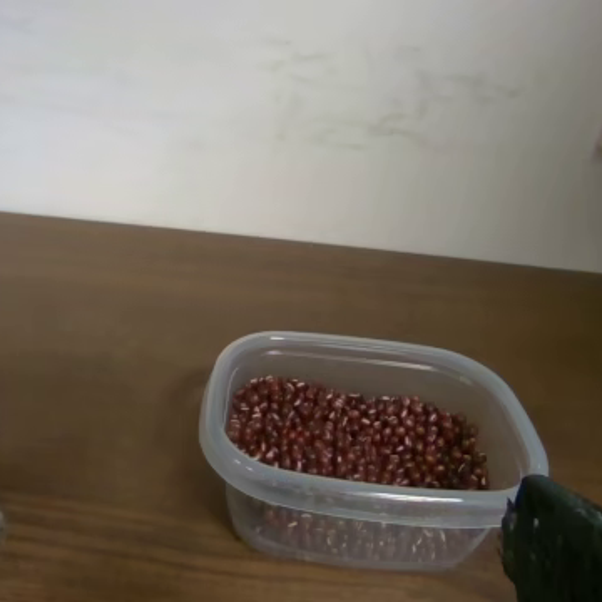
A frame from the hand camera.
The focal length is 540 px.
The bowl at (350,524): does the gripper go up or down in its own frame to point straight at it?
Down

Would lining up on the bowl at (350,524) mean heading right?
Yes

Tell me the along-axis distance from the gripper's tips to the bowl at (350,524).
0.107 meters

